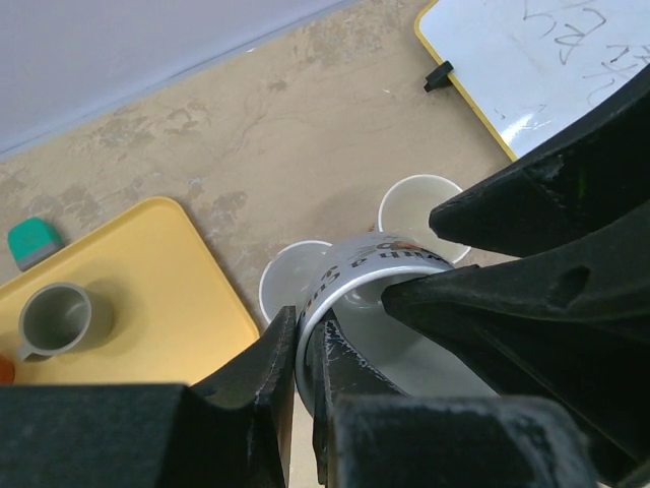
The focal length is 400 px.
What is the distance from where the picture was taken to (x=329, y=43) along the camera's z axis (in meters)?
0.514

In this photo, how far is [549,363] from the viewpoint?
0.313 feet

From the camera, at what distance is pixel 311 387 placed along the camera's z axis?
4.84 inches

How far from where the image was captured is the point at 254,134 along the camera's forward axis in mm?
476

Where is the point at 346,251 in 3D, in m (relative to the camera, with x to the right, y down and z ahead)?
(0.006, 0.002, 0.147)

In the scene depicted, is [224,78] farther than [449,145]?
Yes

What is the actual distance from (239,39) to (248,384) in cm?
54.4

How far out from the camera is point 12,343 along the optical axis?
15.96 inches

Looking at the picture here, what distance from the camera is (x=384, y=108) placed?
484mm

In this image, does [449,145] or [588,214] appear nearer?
[588,214]

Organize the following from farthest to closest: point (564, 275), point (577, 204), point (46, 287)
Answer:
1. point (46, 287)
2. point (577, 204)
3. point (564, 275)

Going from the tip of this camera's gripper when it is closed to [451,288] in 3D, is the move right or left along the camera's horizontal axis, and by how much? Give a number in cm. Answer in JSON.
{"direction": "right", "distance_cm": 4.0}

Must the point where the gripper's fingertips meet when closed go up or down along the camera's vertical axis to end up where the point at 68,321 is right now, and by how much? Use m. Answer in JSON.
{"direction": "down", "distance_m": 0.051}

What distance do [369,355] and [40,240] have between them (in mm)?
409

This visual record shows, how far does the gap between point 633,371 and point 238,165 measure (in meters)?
0.435

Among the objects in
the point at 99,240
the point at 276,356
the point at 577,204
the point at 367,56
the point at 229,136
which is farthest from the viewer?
the point at 367,56

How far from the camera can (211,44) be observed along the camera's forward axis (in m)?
0.506

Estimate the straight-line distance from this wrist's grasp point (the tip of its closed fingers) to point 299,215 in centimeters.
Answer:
30.5

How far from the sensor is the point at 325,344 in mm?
102

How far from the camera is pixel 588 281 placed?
0.217 feet

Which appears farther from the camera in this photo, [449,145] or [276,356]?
[449,145]

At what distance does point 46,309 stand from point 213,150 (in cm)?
24.1

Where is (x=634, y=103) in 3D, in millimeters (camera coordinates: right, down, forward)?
(69, -33, 89)

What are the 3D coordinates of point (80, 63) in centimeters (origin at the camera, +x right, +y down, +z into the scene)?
(-28.4, -20.9, 44.5)

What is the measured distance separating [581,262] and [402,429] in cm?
5.6

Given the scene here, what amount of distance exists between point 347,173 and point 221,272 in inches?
7.12

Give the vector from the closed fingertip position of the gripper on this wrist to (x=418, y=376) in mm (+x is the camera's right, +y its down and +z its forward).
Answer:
(44, 27, 9)
